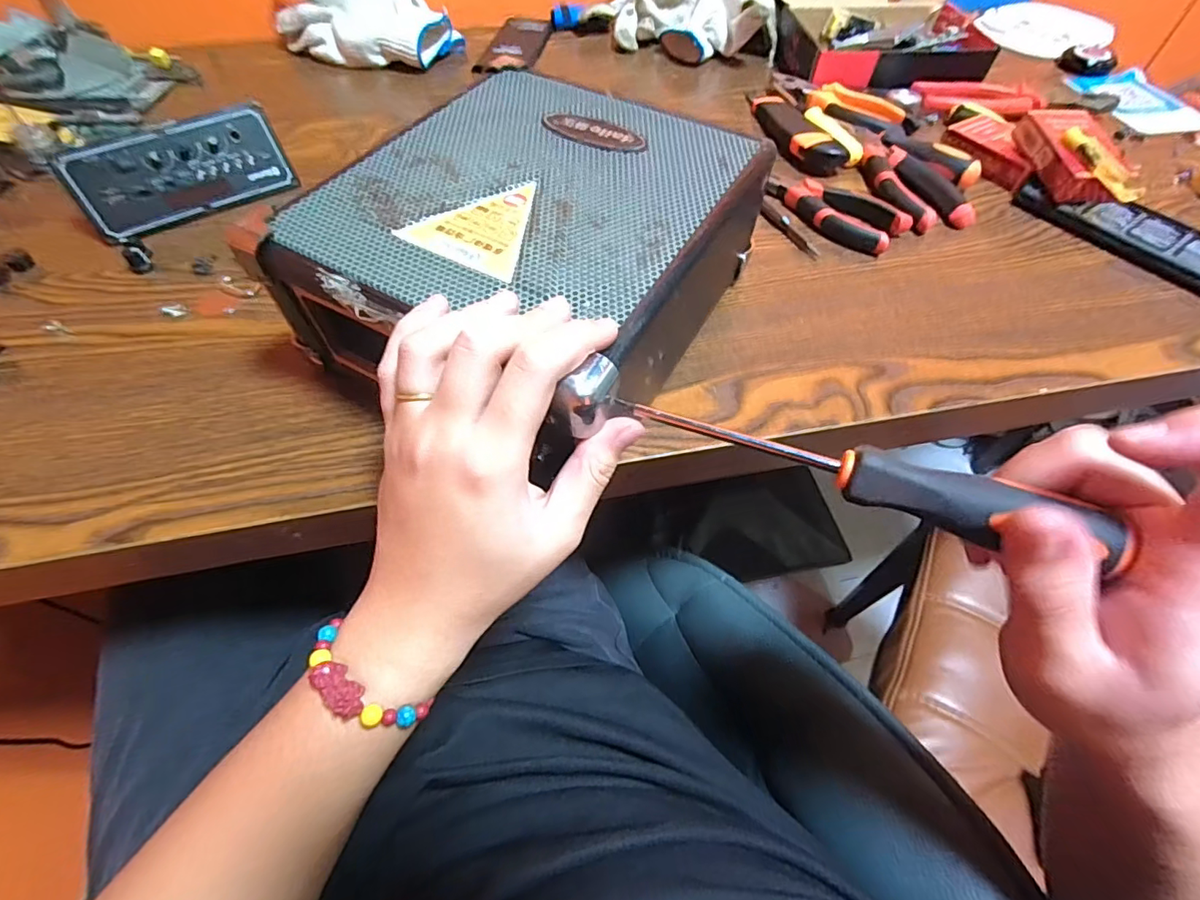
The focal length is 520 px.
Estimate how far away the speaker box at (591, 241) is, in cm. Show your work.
Edges: (232, 244), (751, 241)
Actual span ≈ 31.8 cm
Apparent span = √((751 − 232)² + (244 − 241)²) = 519 px
Distance = focal length × actual span ÷ apparent span = 520 × 31.8 ÷ 519 = 31.9 cm
